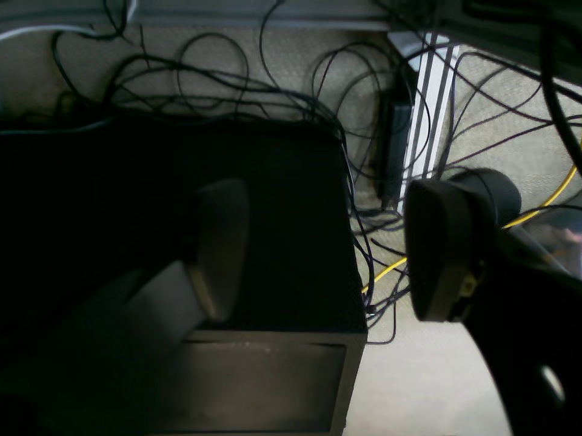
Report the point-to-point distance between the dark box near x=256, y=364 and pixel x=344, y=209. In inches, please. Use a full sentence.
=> As the crow flies, the dark box near x=256, y=364 to pixel x=344, y=209 is 7.5 inches.
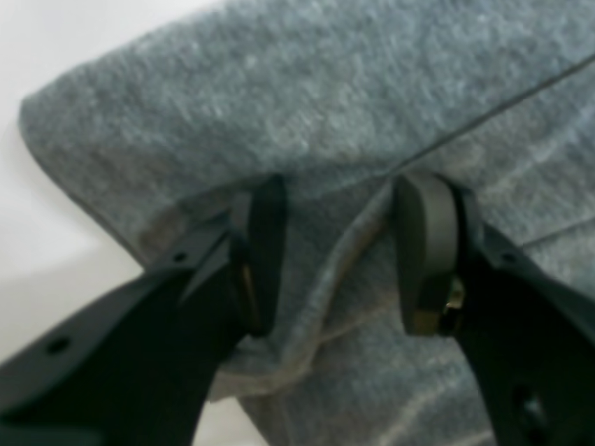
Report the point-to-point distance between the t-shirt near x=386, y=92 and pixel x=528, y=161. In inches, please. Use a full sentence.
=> As the crow flies, the t-shirt near x=386, y=92 to pixel x=528, y=161 is 1.7 inches.
